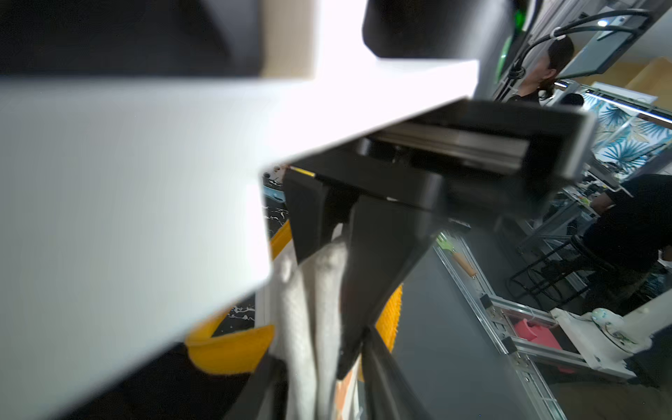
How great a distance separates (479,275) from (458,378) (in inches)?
15.44

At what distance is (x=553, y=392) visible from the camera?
0.553m

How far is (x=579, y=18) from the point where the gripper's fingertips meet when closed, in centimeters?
71.9

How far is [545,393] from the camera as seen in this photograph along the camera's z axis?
537mm

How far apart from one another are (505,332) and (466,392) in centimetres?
26.4

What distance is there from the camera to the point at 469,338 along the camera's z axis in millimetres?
559

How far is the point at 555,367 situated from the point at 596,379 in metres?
0.132

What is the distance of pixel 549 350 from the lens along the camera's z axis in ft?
1.974

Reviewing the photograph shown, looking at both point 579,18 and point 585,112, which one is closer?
point 585,112

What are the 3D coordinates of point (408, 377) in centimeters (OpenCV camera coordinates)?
(14.8, 29.8, 43.1)

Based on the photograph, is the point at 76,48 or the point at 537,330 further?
the point at 537,330

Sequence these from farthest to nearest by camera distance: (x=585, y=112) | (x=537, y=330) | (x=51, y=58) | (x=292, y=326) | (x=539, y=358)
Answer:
(x=537, y=330)
(x=539, y=358)
(x=292, y=326)
(x=585, y=112)
(x=51, y=58)

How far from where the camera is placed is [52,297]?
0.029 m

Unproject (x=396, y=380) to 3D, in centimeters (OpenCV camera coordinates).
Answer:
(1.9, 4.6, 6.6)

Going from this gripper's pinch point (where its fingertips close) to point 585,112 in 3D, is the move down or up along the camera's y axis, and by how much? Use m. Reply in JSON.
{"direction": "up", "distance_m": 0.070}

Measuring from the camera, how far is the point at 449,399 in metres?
0.434

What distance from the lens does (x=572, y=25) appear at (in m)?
0.446

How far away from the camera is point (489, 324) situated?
2.021ft

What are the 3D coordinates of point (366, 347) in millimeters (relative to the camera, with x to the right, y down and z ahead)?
(14, 49, 85)

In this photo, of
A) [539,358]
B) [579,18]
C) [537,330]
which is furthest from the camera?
[537,330]

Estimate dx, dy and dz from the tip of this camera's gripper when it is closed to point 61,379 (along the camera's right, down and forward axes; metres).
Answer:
(-0.035, -0.029, -0.065)

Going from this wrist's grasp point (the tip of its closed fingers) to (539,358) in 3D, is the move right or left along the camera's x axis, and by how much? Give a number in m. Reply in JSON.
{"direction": "right", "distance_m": 0.530}

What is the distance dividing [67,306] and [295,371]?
0.198 feet

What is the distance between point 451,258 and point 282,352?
0.806m

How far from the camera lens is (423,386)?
0.431 m

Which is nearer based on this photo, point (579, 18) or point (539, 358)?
point (579, 18)
